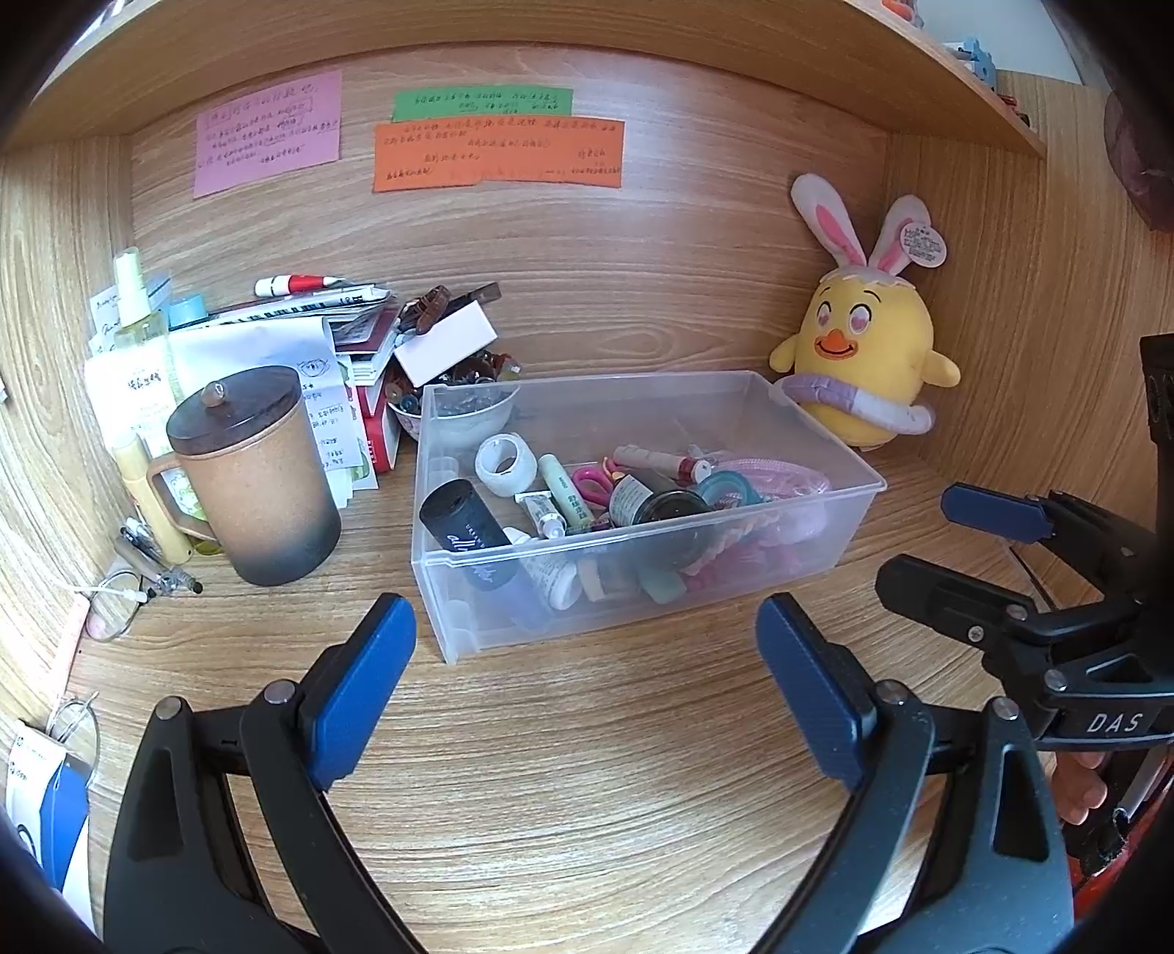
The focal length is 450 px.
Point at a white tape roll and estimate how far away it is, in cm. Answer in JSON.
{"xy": [507, 463], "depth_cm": 31.4}
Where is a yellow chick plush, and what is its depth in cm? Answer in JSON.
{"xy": [859, 353], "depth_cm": 33.6}
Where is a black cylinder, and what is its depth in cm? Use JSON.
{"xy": [463, 522], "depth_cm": 17.2}
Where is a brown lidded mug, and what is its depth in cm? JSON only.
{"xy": [254, 470], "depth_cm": 18.7}
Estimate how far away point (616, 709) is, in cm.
19.2
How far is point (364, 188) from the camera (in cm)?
28.0
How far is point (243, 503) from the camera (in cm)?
19.0
